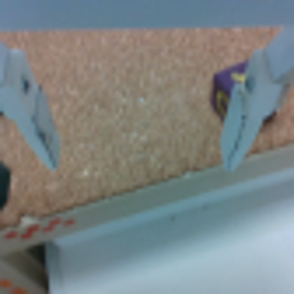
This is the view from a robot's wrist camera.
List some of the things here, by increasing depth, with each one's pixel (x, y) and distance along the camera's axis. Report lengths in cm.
- purple box: [222, 82], 25.7 cm
- white plastic bin: [239, 239], 33.9 cm

